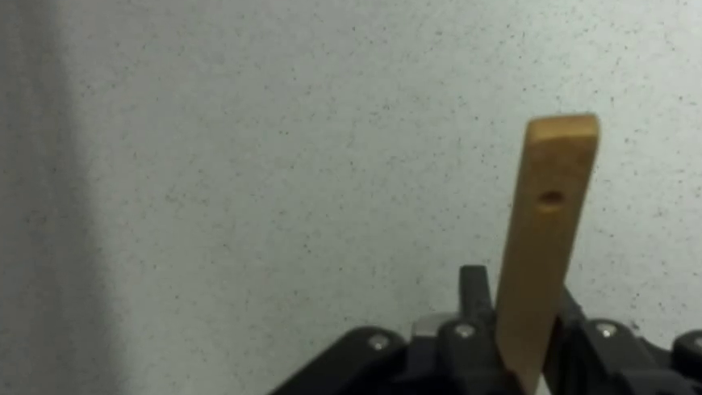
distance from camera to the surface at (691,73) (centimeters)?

28.0 cm

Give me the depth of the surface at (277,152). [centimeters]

37.9 cm

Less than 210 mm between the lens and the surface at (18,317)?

Nope

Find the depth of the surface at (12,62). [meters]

0.471 m

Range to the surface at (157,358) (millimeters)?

410 mm

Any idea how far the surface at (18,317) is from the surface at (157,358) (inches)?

3.8 in

